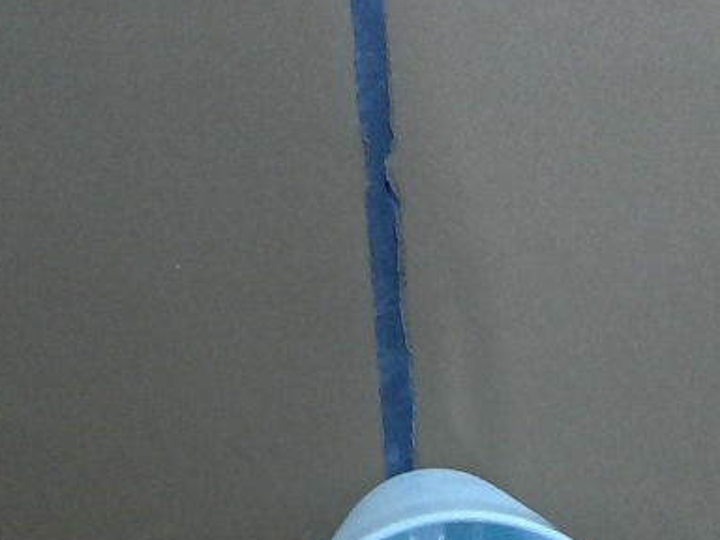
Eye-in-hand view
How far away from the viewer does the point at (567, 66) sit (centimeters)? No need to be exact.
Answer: 24 centimeters
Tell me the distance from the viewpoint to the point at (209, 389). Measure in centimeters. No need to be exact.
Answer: 25 centimeters
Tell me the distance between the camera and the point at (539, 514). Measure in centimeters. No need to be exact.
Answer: 24 centimeters
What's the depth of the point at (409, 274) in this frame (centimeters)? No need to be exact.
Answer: 24 centimeters
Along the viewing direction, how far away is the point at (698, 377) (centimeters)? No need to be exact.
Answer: 24 centimeters
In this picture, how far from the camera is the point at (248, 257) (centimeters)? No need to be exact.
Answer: 25 centimeters
